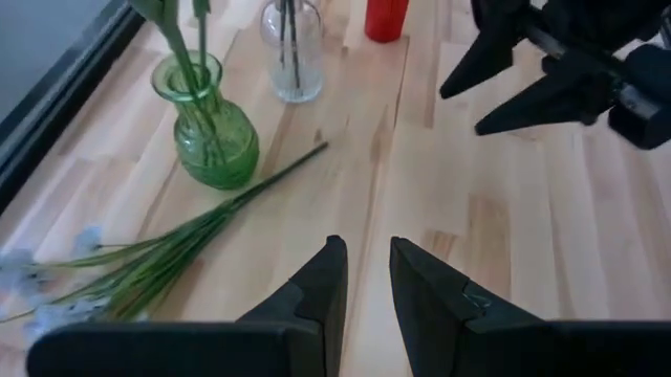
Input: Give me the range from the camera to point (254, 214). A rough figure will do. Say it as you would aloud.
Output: Thirteen inches.
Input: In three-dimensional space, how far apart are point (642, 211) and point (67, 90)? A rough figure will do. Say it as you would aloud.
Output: Twenty-five inches.
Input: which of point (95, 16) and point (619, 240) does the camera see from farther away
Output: Point (95, 16).
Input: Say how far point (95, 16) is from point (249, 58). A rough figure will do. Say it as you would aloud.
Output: Nine inches.
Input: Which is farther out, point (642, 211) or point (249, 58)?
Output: Point (249, 58).
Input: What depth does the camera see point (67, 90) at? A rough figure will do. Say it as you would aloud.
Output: Fifteen inches.
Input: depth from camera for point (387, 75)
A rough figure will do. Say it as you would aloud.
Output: Seventeen inches.
